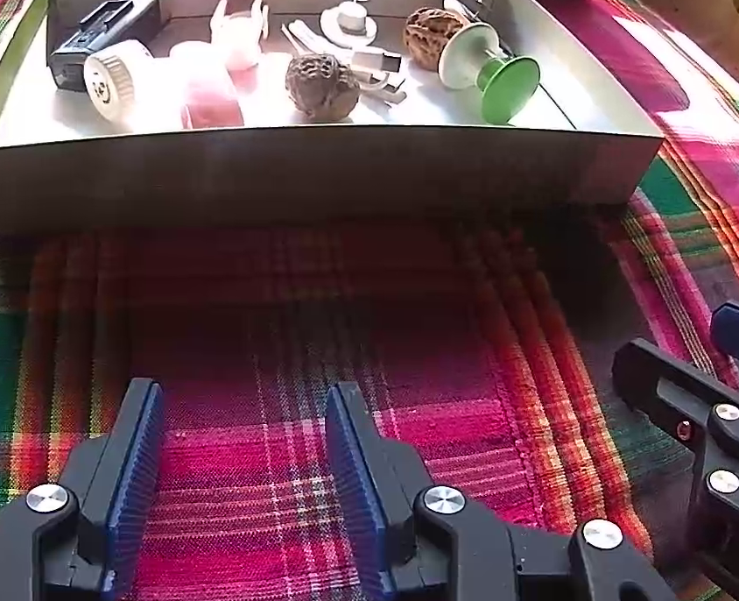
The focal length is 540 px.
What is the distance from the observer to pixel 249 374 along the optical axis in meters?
0.134

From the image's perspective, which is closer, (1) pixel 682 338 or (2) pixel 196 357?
(2) pixel 196 357

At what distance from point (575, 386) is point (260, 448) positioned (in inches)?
3.66

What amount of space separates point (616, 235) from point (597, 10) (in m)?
0.288

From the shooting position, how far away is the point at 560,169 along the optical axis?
18.0 centimetres

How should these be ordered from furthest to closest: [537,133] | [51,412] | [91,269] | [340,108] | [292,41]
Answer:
[292,41] > [340,108] > [537,133] > [91,269] > [51,412]

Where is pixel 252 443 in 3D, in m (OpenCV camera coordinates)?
(-0.027, 0.034, 0.124)

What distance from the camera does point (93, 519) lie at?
0.068 m

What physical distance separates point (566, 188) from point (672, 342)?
0.068 metres

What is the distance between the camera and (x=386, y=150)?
15.2 centimetres

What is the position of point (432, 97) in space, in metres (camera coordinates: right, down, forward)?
(0.030, -0.087, 0.223)

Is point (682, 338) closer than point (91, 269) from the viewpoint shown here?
No

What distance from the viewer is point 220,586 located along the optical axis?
4.03 inches

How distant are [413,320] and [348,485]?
0.066 meters

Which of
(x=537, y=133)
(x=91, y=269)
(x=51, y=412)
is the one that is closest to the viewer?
(x=51, y=412)

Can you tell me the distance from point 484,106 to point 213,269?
129mm

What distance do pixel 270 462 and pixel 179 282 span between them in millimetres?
58

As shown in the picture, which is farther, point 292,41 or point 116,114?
point 292,41

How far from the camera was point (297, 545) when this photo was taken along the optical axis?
0.112m

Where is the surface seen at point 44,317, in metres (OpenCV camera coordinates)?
(-0.088, 0.006, 0.128)

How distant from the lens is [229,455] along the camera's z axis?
0.396 ft

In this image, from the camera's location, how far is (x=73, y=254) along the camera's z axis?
0.142m

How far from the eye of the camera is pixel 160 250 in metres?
0.150
